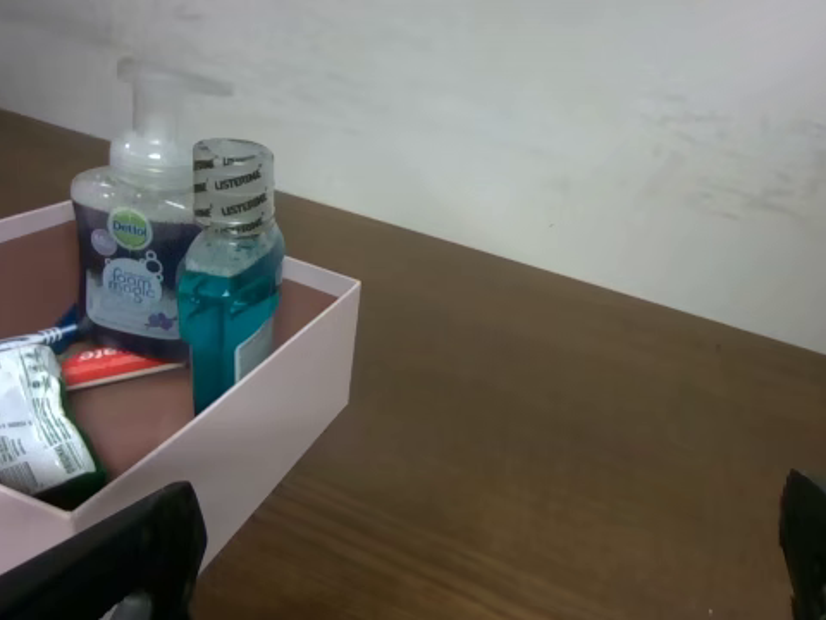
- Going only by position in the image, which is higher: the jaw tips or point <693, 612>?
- the jaw tips
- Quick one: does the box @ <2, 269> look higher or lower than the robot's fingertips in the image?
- higher
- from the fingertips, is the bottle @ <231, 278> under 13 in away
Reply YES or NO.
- YES
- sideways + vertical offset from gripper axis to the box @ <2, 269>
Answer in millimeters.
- 267 mm left; 39 mm down
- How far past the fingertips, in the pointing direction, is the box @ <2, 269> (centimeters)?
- about 22.1 cm
